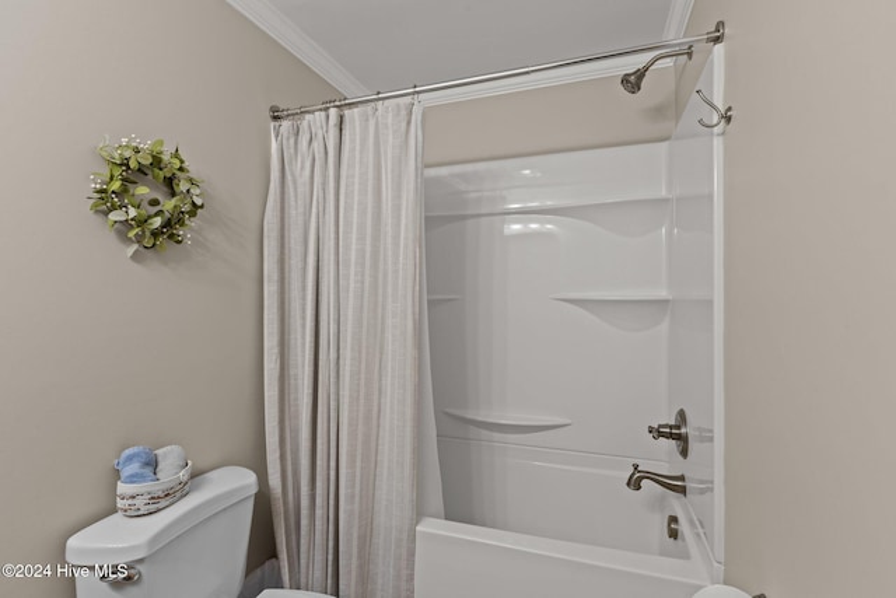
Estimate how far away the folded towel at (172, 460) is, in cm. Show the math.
Edges: (169, 445), (169, 478)
Physical size ≈ 9.3 cm
Apparent size = 478 - 445 = 33 px
Focal length ≈ 440 px
Depth = focal length × physical size / apparent size = 440 × 9.3 / 33 = 124.0 cm
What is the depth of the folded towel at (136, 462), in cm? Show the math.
Edges: (115, 464), (156, 464)
Physical size ≈ 11.0 cm
Apparent size = 156 - 115 = 41 px
Depth = focal length × physical size / apparent size = 440 × 11.0 / 41 = 118.0 cm
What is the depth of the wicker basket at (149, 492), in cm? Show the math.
Edges: (115, 503), (191, 481)
Physical size ≈ 20.2 cm
Apparent size = √((191 - 115)² + (503 - 481)²) = 79 px
Depth = focal length × physical size / apparent size = 440 × 20.2 / 79 = 112.5 cm
